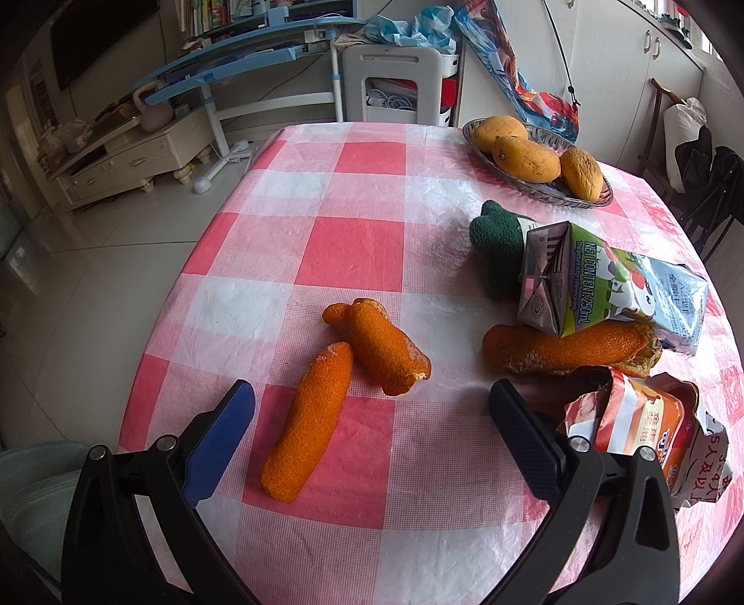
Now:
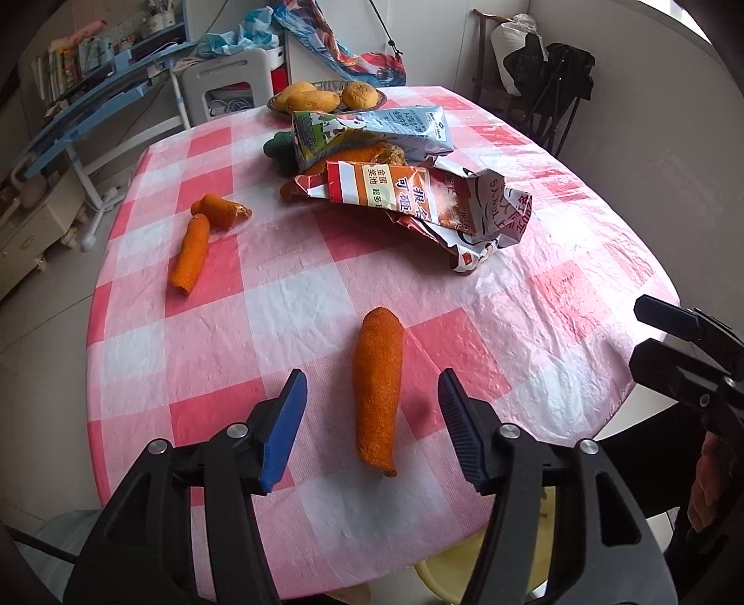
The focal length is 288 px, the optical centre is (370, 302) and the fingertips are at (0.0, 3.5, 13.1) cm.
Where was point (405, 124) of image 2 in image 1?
[680, 310]
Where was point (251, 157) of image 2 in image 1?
[436, 221]
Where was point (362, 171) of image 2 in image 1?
[641, 414]
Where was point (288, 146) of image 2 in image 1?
[514, 251]
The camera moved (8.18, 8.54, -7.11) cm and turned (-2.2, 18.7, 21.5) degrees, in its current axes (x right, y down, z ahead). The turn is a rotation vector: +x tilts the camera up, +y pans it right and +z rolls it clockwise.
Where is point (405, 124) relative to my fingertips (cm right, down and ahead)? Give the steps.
Match in image 1: (680, 310)
Lens distortion: too large to triangulate
Depth ~ 18.8 cm
Right of the camera ~ 2.7 cm
Down from the camera ~ -13.6 cm
From the fingertips = (right, down, depth) - fingertips = (2.7, -13.6, 18.8) - (0.0, 3.5, 13.1) = (2.7, -17.1, 5.7) cm
Would closing now pinch that exact spot? no
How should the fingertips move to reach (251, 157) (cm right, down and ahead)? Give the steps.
Match in image 1: (436, 221)
Lens distortion: too large to triangulate
Depth ~ 23.9 cm
Right of the camera ~ -11.6 cm
Down from the camera ~ -14.2 cm
From the fingertips = (right, down, depth) - fingertips = (-11.6, -14.2, 23.9) - (0.0, 3.5, 13.1) = (-11.6, -17.7, 10.8) cm
Would closing now pinch that exact spot? no
